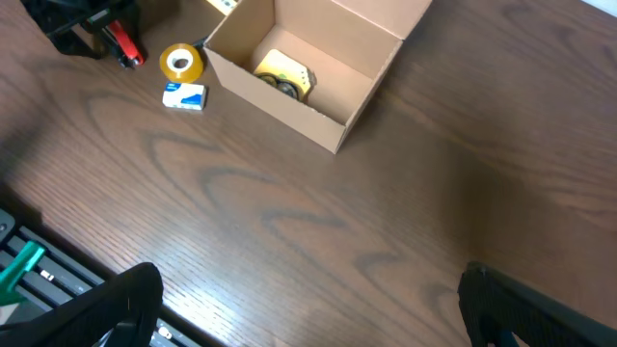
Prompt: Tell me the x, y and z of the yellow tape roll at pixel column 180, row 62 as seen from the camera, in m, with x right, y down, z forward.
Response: (-0.179, -0.158, 0.446)

